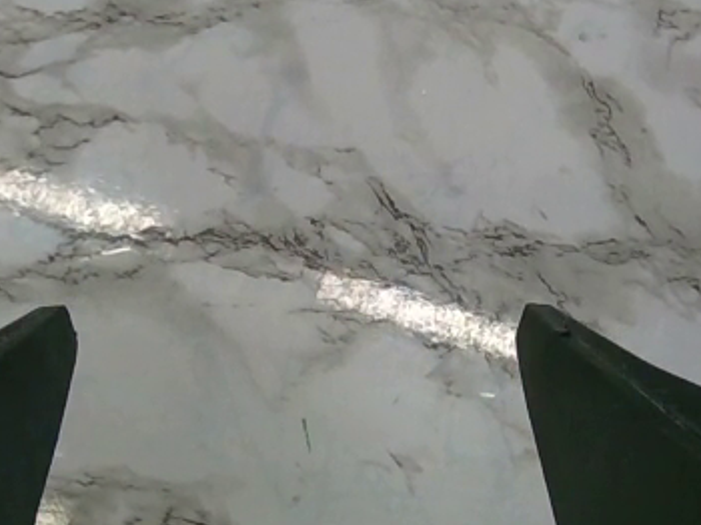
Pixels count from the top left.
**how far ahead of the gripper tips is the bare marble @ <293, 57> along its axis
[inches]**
7.4

